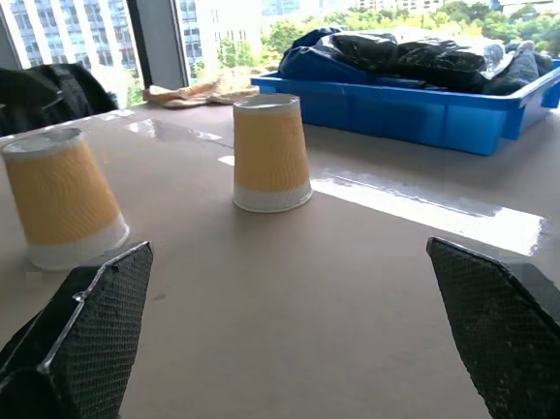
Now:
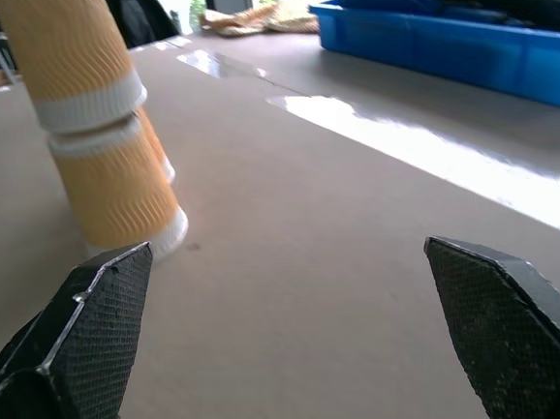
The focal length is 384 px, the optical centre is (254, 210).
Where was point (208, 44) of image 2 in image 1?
[154, 114]
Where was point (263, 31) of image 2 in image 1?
[206, 103]
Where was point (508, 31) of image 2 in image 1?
[432, 93]
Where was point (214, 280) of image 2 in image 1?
[183, 328]
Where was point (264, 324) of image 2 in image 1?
[245, 369]
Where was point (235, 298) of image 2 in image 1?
[209, 345]
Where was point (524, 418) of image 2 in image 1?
on the gripper
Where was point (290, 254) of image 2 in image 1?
[262, 295]
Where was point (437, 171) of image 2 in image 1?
[391, 211]
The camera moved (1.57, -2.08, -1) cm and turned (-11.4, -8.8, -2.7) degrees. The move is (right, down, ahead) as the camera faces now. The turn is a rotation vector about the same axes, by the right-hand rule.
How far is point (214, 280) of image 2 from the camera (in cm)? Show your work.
In image 1: (183, 328)
Lens distortion: small
Without the rotation = (183, 328) rotated by (11.4, 8.8, 2.7) degrees = (241, 245)
Shift in y = 245 - 280 = -35 px
Pixels from centre = 245 - 210 = 35 px
Depth = (focal length * move down - pixels from centre * move ahead) / shift = (384 * (-2.08) - 35 * (-1)) / (-35) = (-798.72 - (-35)) / (-35) = -763.72 / (-35) = 21.8 cm
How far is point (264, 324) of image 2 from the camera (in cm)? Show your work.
In image 1: (245, 369)
Lens distortion: small
Without the rotation = (245, 369) rotated by (11.4, 8.8, 2.7) degrees = (298, 287)
Shift in y = 287 - 324 = -37 px
Pixels from centre = 287 - 210 = 77 px
Depth = (focal length * move down - pixels from centre * move ahead) / shift = (384 * (-2.08) - 77 * (-1)) / (-37) = (-798.72 - (-77)) / (-37) = -721.72 / (-37) = 19.5 cm
